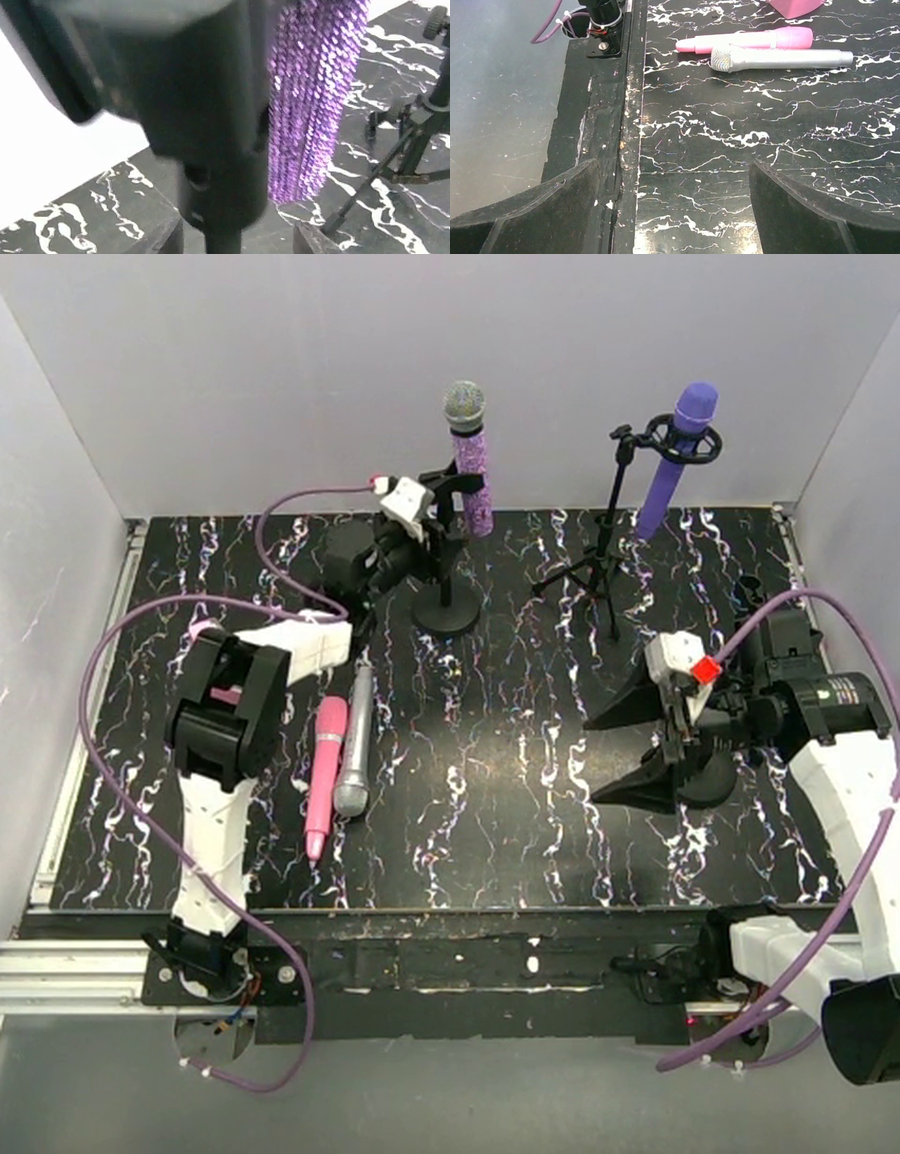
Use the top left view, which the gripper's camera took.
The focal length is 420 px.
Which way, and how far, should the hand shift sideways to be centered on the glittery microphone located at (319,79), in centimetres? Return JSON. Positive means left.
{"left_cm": -2.2}
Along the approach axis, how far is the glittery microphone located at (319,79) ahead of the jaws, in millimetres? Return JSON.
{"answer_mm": 7}
